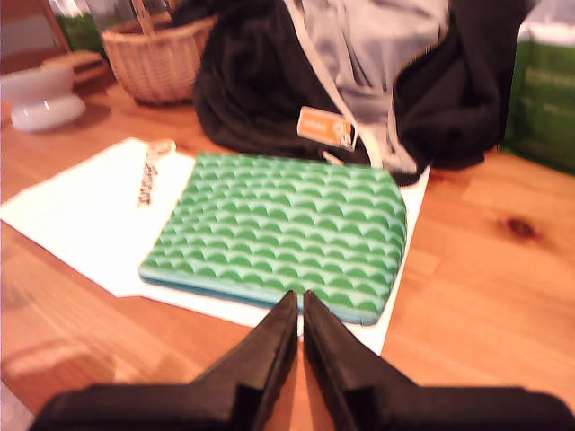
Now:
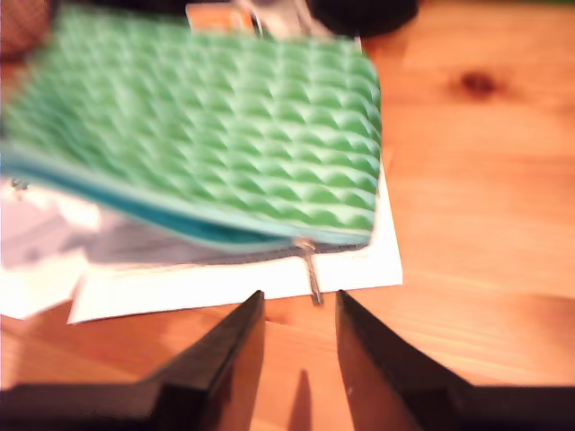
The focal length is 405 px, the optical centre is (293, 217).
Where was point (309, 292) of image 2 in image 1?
hidden
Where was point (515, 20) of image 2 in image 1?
[562, 187]
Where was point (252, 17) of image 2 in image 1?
[351, 129]
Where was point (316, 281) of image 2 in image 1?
hidden
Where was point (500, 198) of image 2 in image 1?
[518, 320]
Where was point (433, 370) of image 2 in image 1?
on the gripper
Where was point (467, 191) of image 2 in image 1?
[493, 308]
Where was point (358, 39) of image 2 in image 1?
[428, 168]
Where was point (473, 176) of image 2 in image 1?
[500, 297]
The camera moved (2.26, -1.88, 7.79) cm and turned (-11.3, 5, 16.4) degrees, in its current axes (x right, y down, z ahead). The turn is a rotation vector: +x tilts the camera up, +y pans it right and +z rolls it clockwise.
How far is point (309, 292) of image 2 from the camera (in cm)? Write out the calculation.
In image 1: hidden, so can't triangulate
Depth ≈ 22.6 cm
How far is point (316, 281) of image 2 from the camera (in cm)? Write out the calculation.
In image 1: hidden, so can't triangulate
Depth ≈ 22.9 cm
